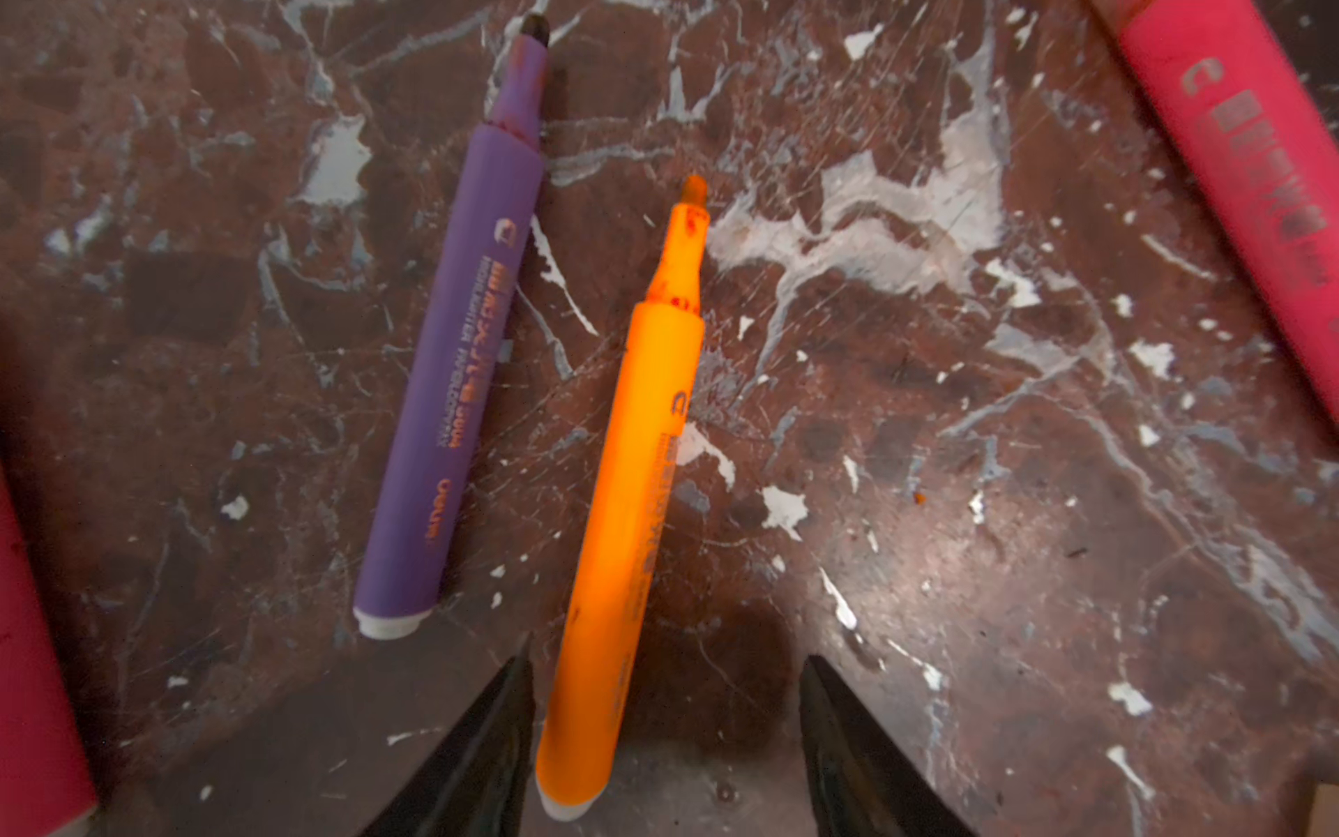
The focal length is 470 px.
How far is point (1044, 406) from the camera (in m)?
0.10
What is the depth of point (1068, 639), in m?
0.10
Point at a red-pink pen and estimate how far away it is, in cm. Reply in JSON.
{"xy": [1201, 50], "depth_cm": 8.6}
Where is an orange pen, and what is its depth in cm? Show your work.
Location: (657, 373)
Edge pixels: (595, 491), (666, 506)
Size in pixels = √((666 − 595)² + (506 − 491)²) = 73 px
True size ≈ 1.5 cm
Distance from the camera = focal length × true size ÷ size in pixels = 470 × 1.5 ÷ 73 = 9.7 cm
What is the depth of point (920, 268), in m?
0.10
